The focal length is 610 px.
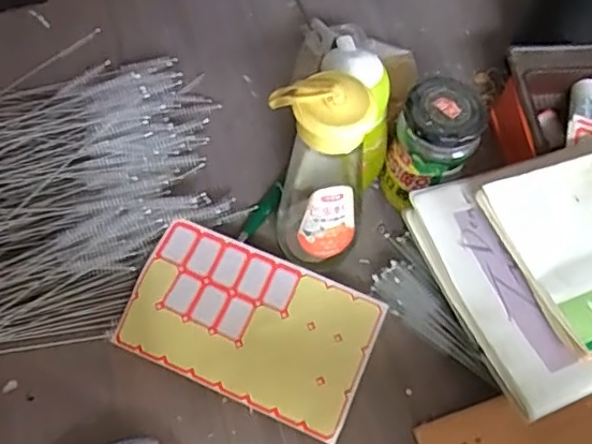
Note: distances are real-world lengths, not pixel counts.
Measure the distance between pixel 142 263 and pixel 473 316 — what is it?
27.1cm

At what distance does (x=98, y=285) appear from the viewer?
51.2 centimetres

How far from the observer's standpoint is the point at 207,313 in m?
0.499

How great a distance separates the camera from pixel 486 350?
433 mm

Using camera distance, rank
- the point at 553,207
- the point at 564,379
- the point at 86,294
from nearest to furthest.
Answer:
1. the point at 564,379
2. the point at 553,207
3. the point at 86,294

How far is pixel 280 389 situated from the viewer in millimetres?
479

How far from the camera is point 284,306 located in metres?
0.504

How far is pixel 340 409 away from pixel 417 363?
7.3 cm

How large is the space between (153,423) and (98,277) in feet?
0.424

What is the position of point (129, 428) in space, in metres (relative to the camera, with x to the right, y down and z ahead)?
(-0.130, 0.160, 0.473)

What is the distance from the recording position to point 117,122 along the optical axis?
53.1 centimetres

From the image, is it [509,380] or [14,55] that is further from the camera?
[14,55]

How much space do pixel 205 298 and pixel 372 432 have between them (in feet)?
0.560

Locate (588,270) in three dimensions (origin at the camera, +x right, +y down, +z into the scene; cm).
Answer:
(20.9, 3.5, 43.6)

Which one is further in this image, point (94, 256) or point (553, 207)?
point (94, 256)

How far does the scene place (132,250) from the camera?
517 mm

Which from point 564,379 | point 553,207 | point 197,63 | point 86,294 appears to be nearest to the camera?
point 564,379

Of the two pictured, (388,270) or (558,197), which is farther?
(388,270)

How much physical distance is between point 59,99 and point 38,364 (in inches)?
9.48

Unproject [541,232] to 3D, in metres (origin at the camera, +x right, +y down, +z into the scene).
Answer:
(0.180, 0.007, 0.447)

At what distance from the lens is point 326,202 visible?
44.1 cm

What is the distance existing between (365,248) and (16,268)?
300 mm

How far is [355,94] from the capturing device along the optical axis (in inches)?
14.92
